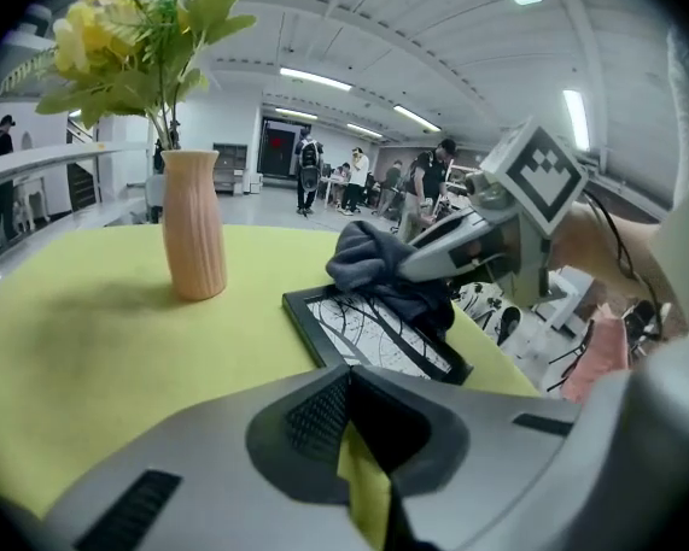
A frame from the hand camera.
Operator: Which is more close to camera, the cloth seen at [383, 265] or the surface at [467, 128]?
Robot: The cloth seen at [383, 265]
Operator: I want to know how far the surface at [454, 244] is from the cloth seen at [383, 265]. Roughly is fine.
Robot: 3 inches
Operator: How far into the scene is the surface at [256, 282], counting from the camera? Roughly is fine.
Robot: 7 inches
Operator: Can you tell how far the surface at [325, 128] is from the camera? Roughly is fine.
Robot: 182 inches
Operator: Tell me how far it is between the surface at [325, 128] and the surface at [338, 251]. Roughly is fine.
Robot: 247 inches
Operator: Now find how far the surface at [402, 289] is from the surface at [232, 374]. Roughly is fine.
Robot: 7 inches
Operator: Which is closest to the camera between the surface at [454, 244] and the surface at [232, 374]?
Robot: The surface at [232, 374]
